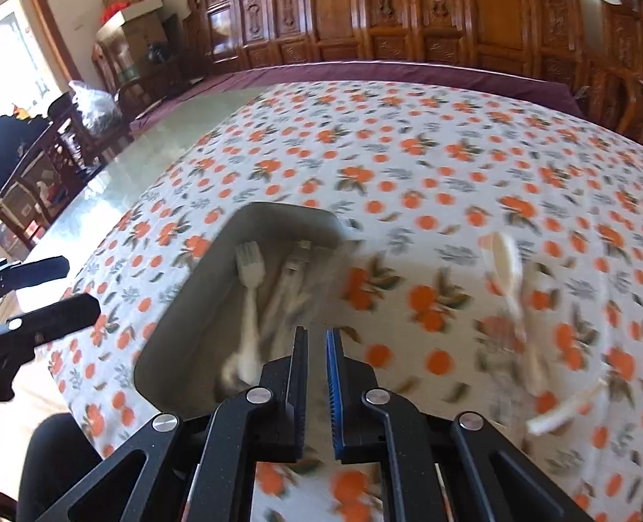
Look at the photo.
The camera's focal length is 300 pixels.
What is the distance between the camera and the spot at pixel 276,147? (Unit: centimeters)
46.6 cm
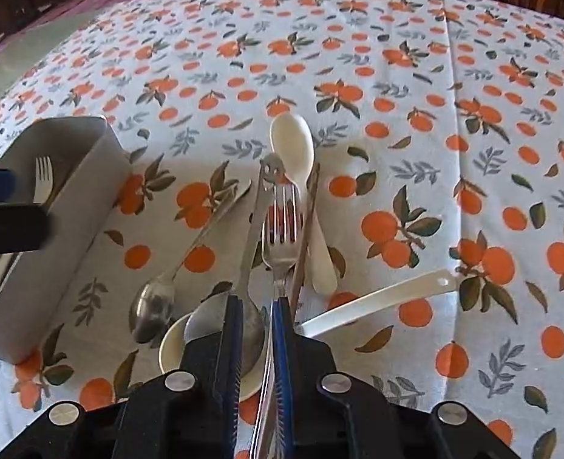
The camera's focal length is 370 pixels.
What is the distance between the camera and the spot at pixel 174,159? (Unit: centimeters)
31.3 cm
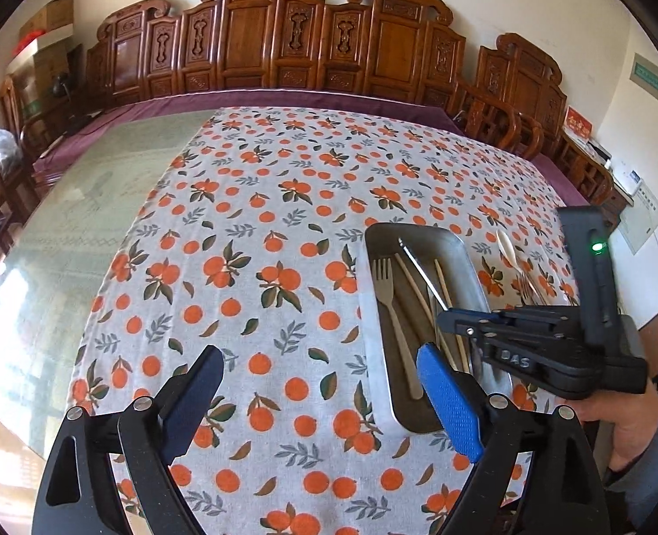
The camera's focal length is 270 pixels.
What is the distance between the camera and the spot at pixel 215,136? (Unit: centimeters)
48.2 cm
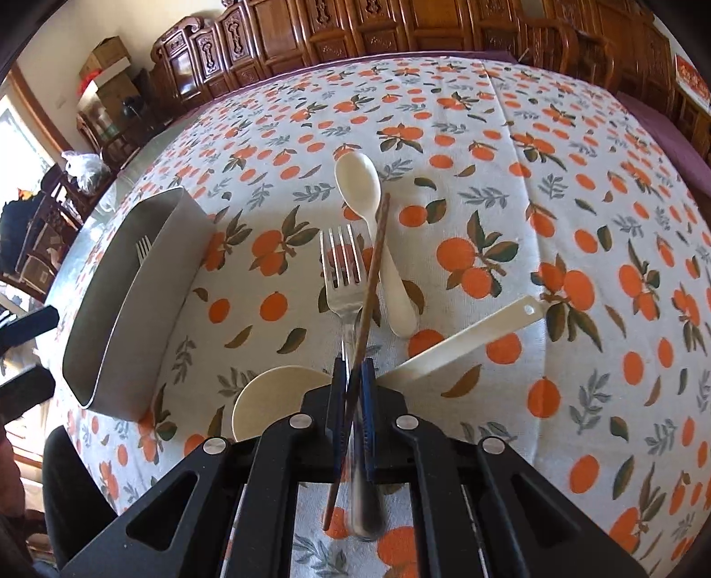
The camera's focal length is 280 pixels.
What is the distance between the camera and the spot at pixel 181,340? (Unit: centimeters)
18.5 cm
